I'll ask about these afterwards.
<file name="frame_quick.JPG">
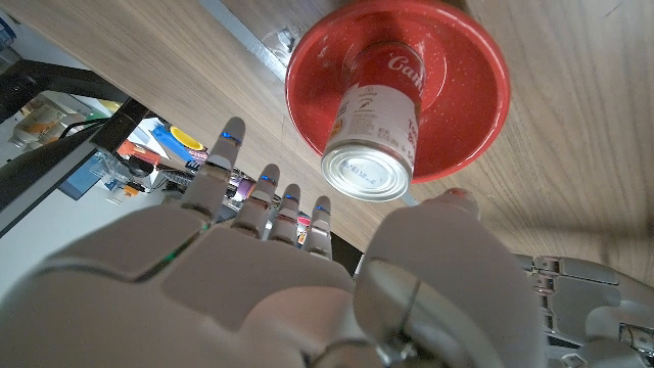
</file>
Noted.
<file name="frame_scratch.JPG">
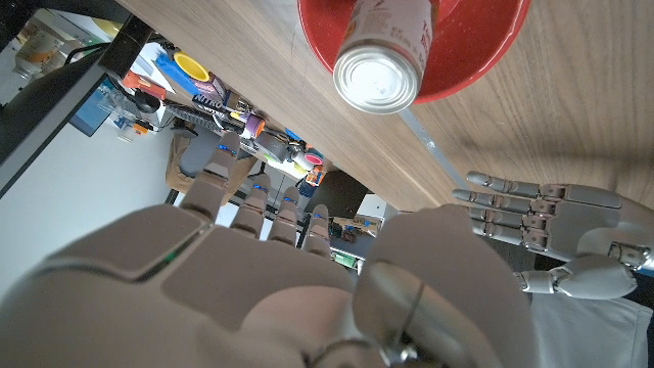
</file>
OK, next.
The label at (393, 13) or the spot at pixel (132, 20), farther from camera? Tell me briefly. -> The spot at pixel (132, 20).
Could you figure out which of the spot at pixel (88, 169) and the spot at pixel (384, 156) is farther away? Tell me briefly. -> The spot at pixel (88, 169) is deeper.
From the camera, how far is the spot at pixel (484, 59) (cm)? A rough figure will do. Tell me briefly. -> 18 cm.
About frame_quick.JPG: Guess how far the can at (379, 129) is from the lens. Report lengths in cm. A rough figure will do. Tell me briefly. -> About 14 cm from the camera.
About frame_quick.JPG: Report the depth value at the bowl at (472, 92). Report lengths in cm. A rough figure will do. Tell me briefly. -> About 17 cm.
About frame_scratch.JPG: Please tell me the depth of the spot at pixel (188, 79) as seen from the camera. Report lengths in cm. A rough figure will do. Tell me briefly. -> 66 cm, roughly.
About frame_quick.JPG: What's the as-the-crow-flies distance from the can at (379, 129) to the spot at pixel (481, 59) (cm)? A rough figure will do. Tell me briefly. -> Around 7 cm.
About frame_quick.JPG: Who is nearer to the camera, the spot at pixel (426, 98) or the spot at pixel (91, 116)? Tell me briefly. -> The spot at pixel (426, 98), by the look of it.
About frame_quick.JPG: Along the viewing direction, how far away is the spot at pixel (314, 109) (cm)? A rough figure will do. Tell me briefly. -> The depth is 21 cm.
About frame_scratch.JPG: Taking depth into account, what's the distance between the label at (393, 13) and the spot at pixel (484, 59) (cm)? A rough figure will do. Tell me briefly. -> About 9 cm.
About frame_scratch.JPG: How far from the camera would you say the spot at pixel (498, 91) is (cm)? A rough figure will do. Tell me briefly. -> It's 25 cm away.
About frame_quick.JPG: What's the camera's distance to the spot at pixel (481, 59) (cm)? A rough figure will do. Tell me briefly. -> Its depth is about 13 cm.
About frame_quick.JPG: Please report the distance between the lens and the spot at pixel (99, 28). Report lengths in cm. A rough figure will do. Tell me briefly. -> Looks like 26 cm.
